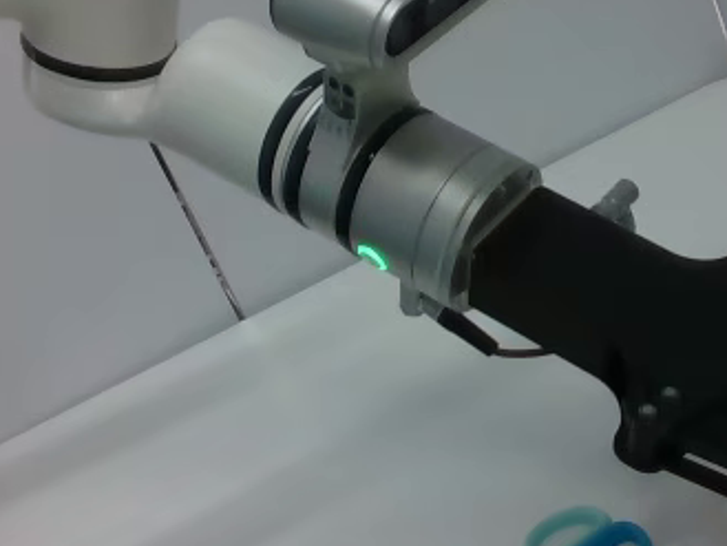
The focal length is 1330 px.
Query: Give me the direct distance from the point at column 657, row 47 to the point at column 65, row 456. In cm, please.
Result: 49 cm
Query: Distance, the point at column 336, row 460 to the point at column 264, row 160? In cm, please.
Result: 23 cm
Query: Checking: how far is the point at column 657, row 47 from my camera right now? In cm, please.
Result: 95 cm
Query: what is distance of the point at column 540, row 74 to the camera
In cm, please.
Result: 93 cm
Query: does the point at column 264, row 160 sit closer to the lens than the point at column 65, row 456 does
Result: yep
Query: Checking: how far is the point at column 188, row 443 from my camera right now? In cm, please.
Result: 73 cm
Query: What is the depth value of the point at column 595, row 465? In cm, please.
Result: 53 cm
